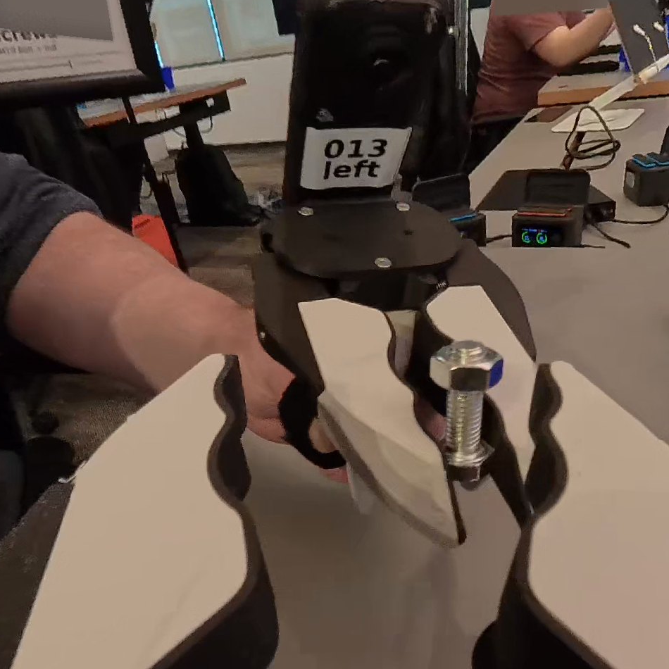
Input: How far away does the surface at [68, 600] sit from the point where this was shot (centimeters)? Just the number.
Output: 6.9
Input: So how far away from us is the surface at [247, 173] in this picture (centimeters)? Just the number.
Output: 499.8
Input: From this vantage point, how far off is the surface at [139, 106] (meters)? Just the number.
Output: 2.642
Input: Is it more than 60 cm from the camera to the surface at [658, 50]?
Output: yes
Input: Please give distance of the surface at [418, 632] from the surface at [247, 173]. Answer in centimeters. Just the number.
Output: 502.6
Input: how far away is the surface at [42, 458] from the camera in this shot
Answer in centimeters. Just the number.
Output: 46.5
